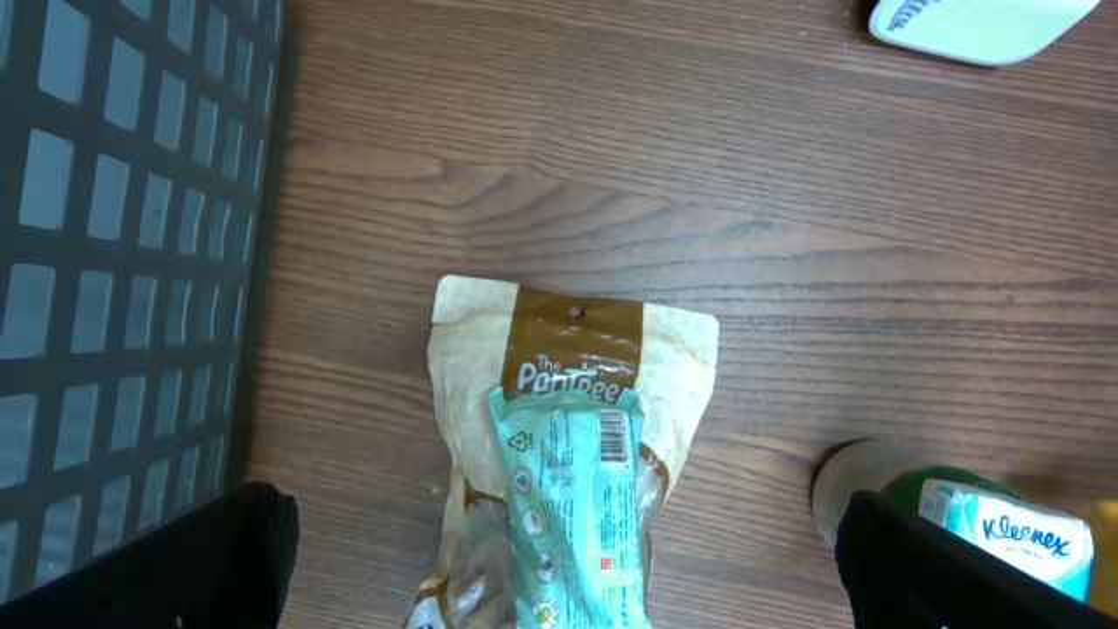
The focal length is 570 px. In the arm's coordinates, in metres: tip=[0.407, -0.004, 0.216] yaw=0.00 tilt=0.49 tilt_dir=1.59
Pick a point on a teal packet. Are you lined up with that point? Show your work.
Teal packet: at (568, 435)
Spot straight below the gripper: (560, 399)
Error right in the image ≈ 0.004 m
Error up in the image ≈ -0.015 m
Image right, in the arm's axes = (cos(yaw), sin(yaw)) = (cos(0.00), sin(0.00)) = (1.000, 0.000)
Image up, in the arm's axes = (-sin(yaw), cos(yaw)) = (0.000, 1.000)
Move = error right * image right + error up * image up = 0.004 * (1.000, 0.000) + (-0.015) * (0.000, 1.000) = (0.004, -0.015) m
Target = tip + move = (0.407, -0.004) + (0.004, -0.015) = (0.411, -0.019) m
Length of the move = sqrt(0.004^2 + (-0.015)^2) = 0.016 m
Lined up (within 0.02 m)? 0.016 < 0.02, so yes
